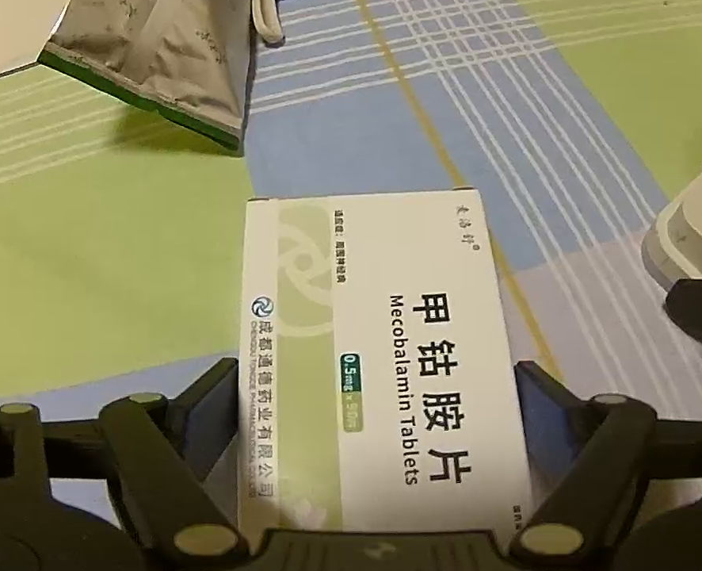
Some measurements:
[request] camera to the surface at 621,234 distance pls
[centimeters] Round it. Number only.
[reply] 19
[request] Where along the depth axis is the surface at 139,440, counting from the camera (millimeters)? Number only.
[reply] 87
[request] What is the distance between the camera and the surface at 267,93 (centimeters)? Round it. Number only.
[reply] 22
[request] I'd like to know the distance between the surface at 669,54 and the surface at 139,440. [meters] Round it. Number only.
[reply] 0.27
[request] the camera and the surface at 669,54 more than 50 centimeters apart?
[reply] No
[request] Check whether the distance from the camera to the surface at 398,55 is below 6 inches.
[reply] No
